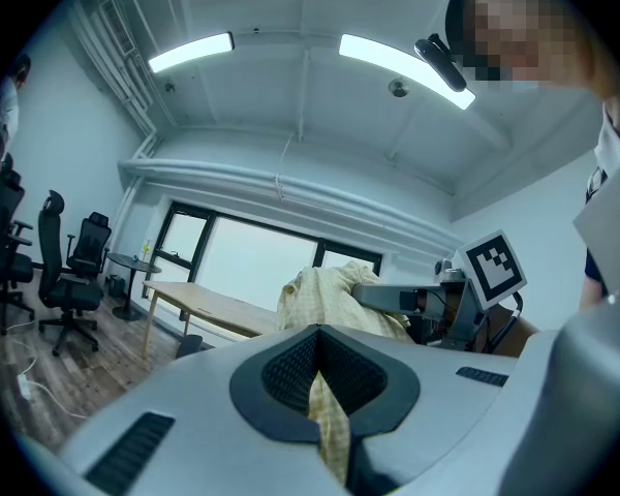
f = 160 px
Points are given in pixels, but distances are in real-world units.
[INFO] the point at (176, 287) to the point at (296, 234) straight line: 1.65 m
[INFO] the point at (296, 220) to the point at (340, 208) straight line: 0.65 m
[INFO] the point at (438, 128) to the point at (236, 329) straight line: 3.29 m
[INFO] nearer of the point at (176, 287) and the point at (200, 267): the point at (176, 287)
